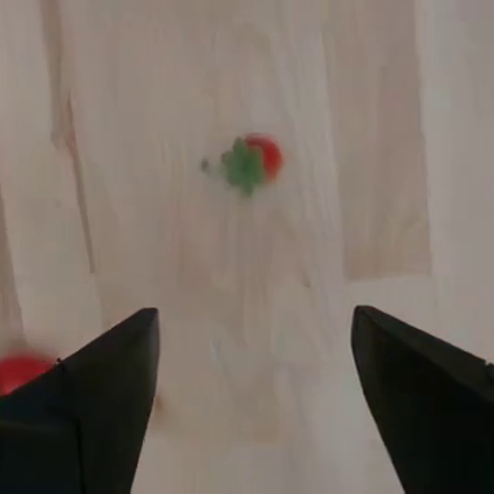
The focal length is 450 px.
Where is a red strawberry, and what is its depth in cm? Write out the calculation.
Pixel: (260, 142)
Endpoints: (256, 134), (278, 173)
Apparent size = √((278 − 256)² + (173 − 134)²) = 45 px
Real size ≈ 2.5 cm
Depth = focal length × real size ÷ apparent size = 450 × 2.5 ÷ 45 = 25.0 cm
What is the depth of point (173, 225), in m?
0.257
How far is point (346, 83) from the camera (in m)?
0.243
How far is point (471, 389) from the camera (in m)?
0.066
